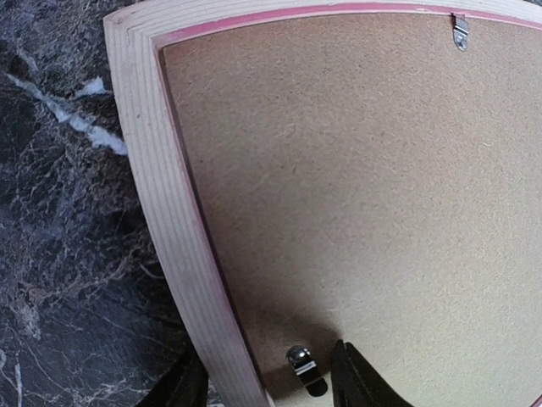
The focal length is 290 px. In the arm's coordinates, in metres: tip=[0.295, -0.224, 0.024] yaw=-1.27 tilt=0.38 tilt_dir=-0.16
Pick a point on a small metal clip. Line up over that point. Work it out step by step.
Small metal clip: pixel (460, 25)
Where the gripper would land: (265, 342)
Error right in the picture ~ 0.104 m
Error up in the picture ~ 0.143 m
Picture right, in the arm's axes = (cos(yaw), sin(yaw)) = (cos(-1.27), sin(-1.27)) = (0.296, -0.955)
Picture up, in the arm's axes = (-sin(yaw), cos(yaw)) = (0.955, 0.296)
Move = error right * picture right + error up * picture up = 0.104 * (0.296, -0.955) + 0.143 * (0.955, 0.296) = (0.167, -0.057) m
Target = tip + move = (0.295, -0.224) + (0.167, -0.057) = (0.462, -0.281) m
Distance to move = sqrt(0.167**2 + (-0.057)**2) = 0.176 m
Already lined up (within 0.02 m)? 0.176 >= 0.02, so no
